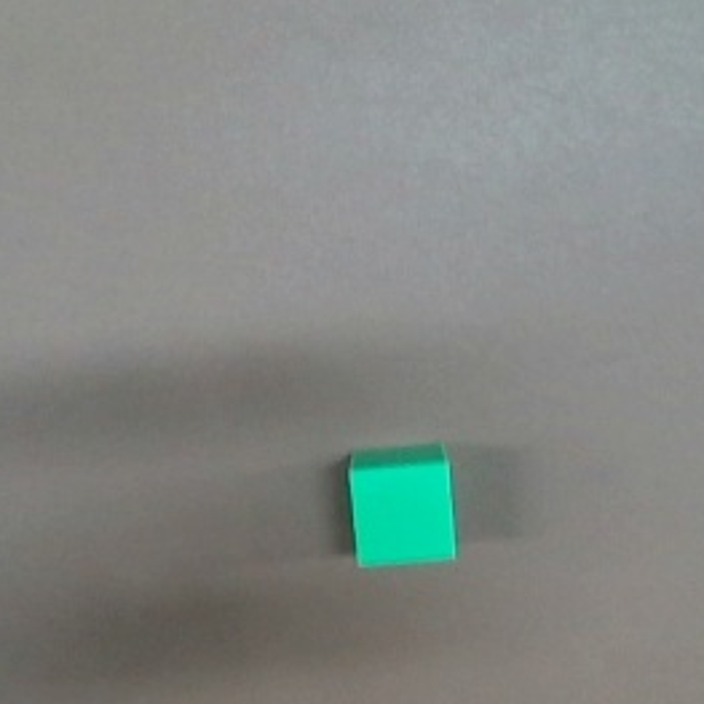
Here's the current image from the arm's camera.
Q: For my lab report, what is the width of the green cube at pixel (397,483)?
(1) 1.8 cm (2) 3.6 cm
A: (2) 3.6 cm
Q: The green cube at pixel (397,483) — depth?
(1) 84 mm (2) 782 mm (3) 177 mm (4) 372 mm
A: (4) 372 mm
